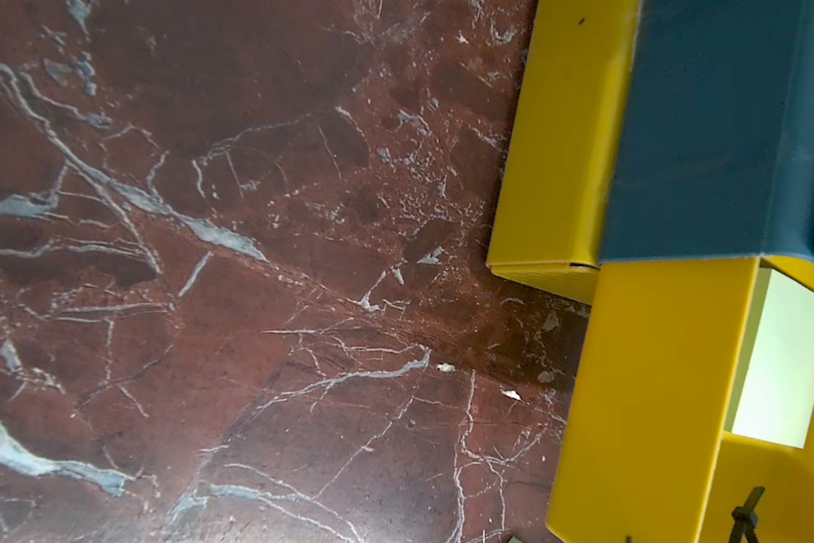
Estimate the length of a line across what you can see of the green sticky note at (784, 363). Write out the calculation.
Actual size ≈ 7.7 cm
Opposite edges: (765, 440), (805, 286)
Size in pixels = √((805 − 765)² + (440 − 286)²) = 159 px
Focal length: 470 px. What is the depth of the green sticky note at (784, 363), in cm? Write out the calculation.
Distance from the camera = focal length × actual size ÷ size in pixels = 470 × 7.7 ÷ 159 = 22.8 cm
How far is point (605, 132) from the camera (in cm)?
20.2
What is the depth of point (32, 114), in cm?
17.5
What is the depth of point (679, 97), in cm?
17.6
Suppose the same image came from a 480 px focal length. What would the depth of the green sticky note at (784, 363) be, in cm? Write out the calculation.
Distance from the camera = focal length × actual size ÷ size in pixels = 480 × 7.7 ÷ 159 = 23.2 cm
